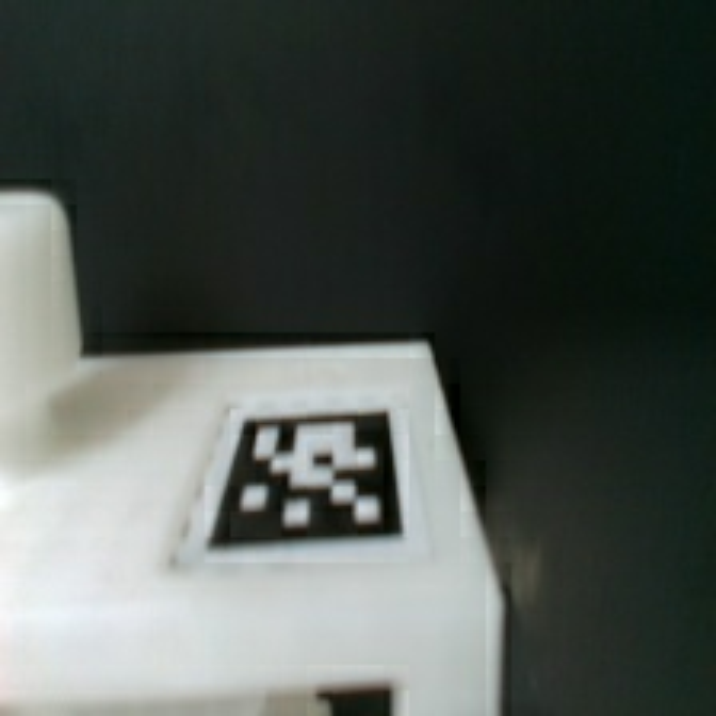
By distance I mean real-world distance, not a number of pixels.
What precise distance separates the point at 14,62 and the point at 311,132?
0.173 ft

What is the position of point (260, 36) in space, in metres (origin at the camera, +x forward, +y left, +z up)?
(0.088, 0.018, 0.031)

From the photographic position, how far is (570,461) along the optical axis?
10.1cm

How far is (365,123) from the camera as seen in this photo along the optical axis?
0.090m

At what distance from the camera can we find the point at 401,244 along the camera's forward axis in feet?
0.308

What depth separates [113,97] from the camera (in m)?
0.090

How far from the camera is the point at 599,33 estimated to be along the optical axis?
0.087 meters

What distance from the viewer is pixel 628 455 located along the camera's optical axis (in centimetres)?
10.1

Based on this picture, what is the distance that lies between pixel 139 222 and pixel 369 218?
0.140ft

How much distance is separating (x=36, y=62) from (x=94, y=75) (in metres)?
0.010

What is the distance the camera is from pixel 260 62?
0.290 feet

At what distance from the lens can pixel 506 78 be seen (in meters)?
0.088

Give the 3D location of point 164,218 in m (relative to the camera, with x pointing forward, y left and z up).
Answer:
(0.094, 0.037, 0.014)

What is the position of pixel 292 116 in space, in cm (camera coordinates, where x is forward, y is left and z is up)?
(9.0, 1.3, 2.4)

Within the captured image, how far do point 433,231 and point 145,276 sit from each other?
5.4cm

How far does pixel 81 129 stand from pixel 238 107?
0.028 metres

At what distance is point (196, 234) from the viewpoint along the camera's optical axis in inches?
3.71

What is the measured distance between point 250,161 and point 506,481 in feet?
0.200
